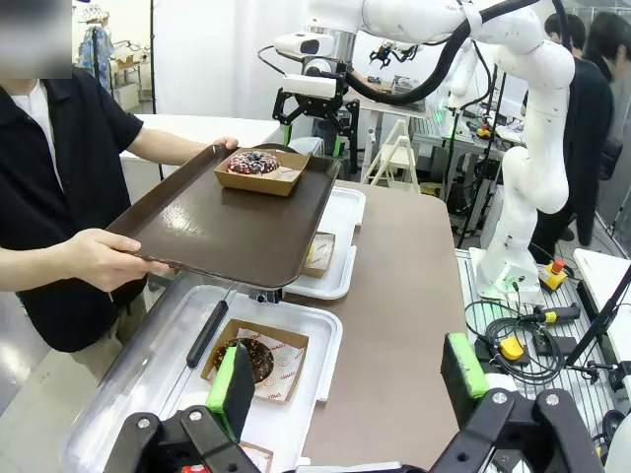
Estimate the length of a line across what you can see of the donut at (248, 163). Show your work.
Real size ≈ 9.1 cm
Edge pixels: (229, 160), (279, 166)
Apparent size = √((279 − 229)² + (166 − 160)²) = 50 px
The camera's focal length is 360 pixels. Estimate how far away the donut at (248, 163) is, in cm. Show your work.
Distance = focal length × real size / apparent size = 360 × 9.1 / 50 = 65.5 cm
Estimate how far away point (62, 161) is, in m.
0.47
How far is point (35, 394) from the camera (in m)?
1.25
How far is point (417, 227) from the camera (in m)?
0.94
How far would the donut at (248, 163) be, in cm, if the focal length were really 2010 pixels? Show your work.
Distance = focal length × real size / apparent size = 2010 × 9.1 / 50 = 365.8 cm
